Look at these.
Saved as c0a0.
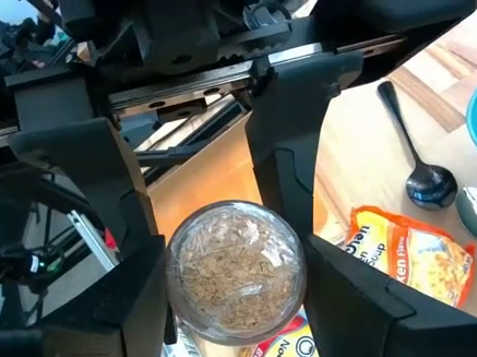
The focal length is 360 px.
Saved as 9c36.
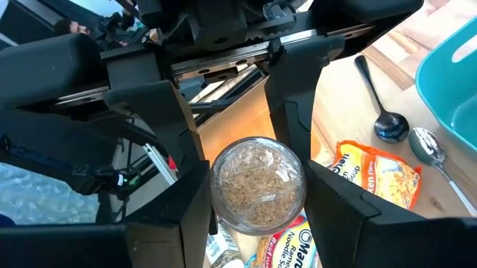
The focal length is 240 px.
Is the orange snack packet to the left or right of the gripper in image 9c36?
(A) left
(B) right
(B) right
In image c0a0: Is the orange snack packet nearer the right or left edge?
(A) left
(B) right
(B) right
